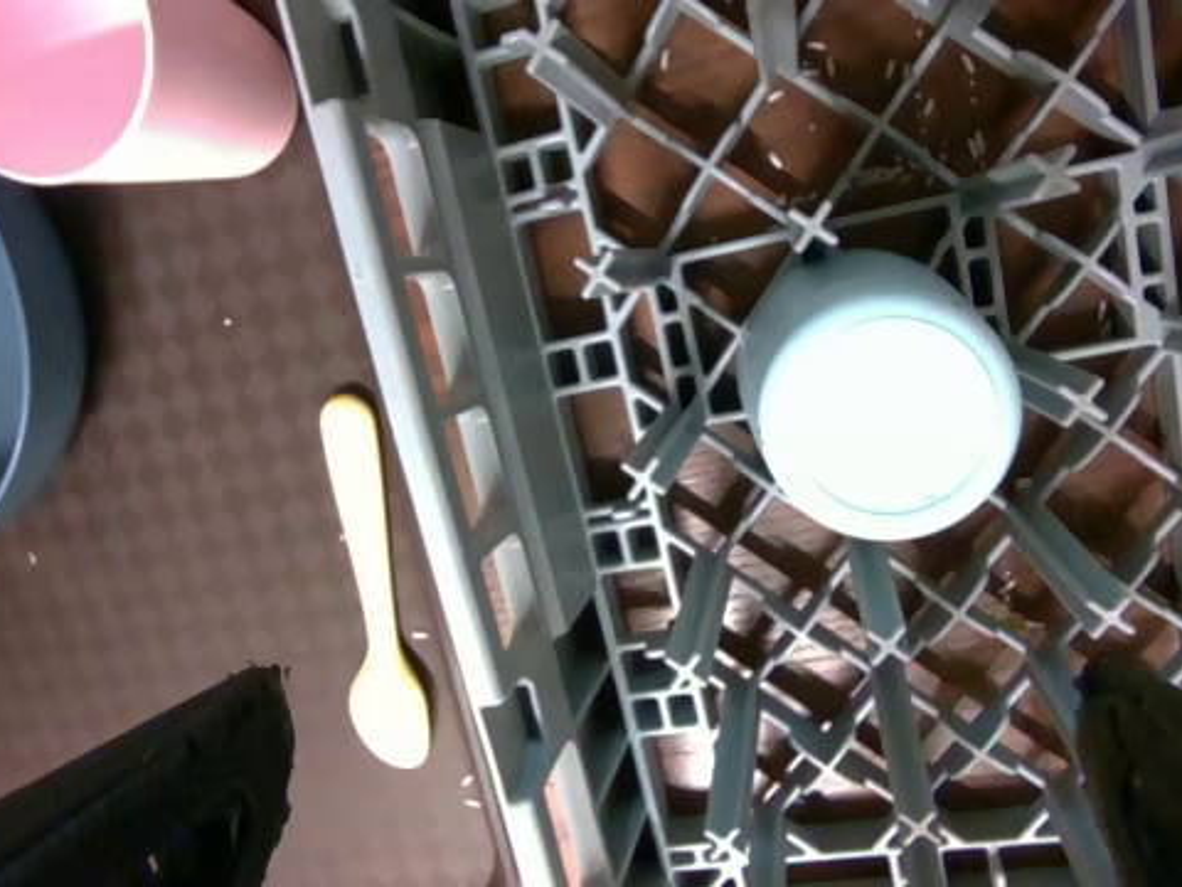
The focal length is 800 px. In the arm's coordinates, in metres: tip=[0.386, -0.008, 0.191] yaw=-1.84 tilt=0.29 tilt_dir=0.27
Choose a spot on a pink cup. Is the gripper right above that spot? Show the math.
Pink cup: at (87, 89)
Where the gripper would land: (751, 441)
Offset right in the picture: about -0.205 m
Offset up in the picture: about 0.111 m
Picture right, in the arm's axes = (cos(yaw), sin(yaw)) = (cos(-1.84), sin(-1.84)) = (-0.266, -0.964)
Picture up, in the arm's axes = (-sin(yaw), cos(yaw)) = (0.964, -0.266)
Move = offset right * picture right + offset up * picture up = -0.205 * (-0.266, -0.964) + 0.111 * (0.964, -0.266) = (0.162, 0.168) m
New position = tip + move = (0.386, -0.008) + (0.162, 0.168) = (0.548, 0.160) m
Distance to move = sqrt(0.162^2 + 0.168^2) = 0.233 m
Lined up (within 0.02 m)? 0.233 >= 0.02, so no
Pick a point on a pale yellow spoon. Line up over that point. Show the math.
Pale yellow spoon: at (387, 703)
Where the gripper would land: (751, 441)
Offset right in the picture: about -0.145 m
Offset up in the picture: about -0.116 m
Picture right, in the arm's axes = (cos(yaw), sin(yaw)) = (cos(-1.84), sin(-1.84)) = (-0.266, -0.964)
Picture up, in the arm's axes = (-sin(yaw), cos(yaw)) = (0.964, -0.266)
Move = offset right * picture right + offset up * picture up = -0.145 * (-0.266, -0.964) + (-0.116) * (0.964, -0.266) = (-0.073, 0.171) m
New position = tip + move = (0.386, -0.008) + (-0.073, 0.171) = (0.313, 0.163) m
Distance to move = sqrt((-0.073)^2 + 0.171^2) = 0.186 m
Lined up before moving (within 0.02 m)? 0.186 >= 0.02, so no
